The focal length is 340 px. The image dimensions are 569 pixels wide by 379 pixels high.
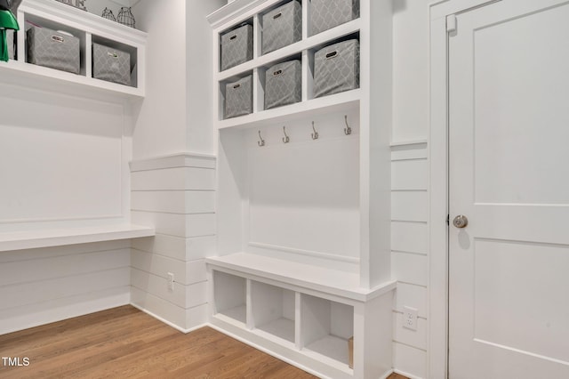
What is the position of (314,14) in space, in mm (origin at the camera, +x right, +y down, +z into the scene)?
(180, -1056, 2082)

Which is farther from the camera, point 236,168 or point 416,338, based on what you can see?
point 236,168

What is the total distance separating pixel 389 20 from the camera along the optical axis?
200 centimetres

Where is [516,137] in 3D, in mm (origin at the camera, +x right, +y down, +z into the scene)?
(1099, -246, 1628)

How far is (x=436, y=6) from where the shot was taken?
1.85 m

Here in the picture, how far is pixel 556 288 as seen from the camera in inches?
60.4

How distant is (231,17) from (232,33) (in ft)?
0.37

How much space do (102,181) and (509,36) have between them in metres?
3.06

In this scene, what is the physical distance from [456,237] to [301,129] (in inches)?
48.5

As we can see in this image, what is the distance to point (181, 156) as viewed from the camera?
8.43 ft

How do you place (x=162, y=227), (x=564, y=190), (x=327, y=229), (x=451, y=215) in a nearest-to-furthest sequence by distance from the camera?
(x=564, y=190) < (x=451, y=215) < (x=327, y=229) < (x=162, y=227)

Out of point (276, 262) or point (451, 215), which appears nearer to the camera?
point (451, 215)

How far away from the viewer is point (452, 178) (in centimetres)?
181

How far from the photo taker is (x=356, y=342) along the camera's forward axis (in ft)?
5.90

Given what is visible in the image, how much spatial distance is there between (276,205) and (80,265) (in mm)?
1741

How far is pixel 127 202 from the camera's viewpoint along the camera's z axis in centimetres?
314

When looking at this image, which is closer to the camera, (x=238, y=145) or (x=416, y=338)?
(x=416, y=338)

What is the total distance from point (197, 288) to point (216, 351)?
1.76 feet

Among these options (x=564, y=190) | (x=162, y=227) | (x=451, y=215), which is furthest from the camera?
(x=162, y=227)

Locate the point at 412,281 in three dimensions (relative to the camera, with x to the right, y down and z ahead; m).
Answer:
(0.72, 0.52, 1.95)

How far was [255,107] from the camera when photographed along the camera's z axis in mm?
2432

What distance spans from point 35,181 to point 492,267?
313 cm

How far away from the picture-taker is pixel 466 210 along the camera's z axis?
1769mm
